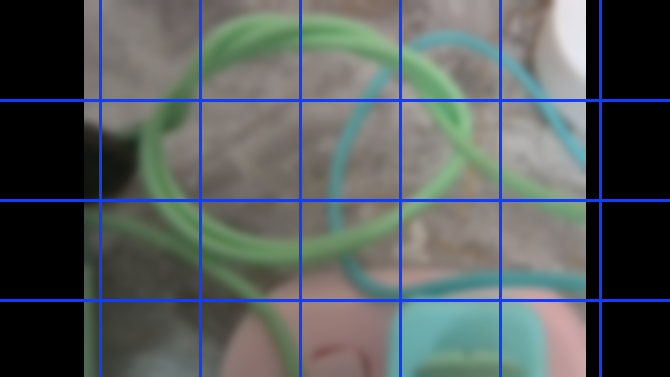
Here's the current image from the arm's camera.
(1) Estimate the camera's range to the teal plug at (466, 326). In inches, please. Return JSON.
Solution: {"value_in": 2.7}
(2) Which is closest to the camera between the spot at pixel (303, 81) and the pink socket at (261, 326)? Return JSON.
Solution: {"value": "pink socket at (261, 326)"}
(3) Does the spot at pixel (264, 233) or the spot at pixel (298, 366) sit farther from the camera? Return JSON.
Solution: {"value": "spot at pixel (264, 233)"}
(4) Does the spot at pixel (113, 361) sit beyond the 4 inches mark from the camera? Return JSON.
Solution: {"value": true}
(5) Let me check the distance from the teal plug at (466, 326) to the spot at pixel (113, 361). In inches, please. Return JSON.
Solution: {"value_in": 5.0}
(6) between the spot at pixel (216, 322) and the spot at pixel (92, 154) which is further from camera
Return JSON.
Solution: {"value": "spot at pixel (216, 322)"}
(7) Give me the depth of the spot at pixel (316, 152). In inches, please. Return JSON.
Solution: {"value_in": 6.4}
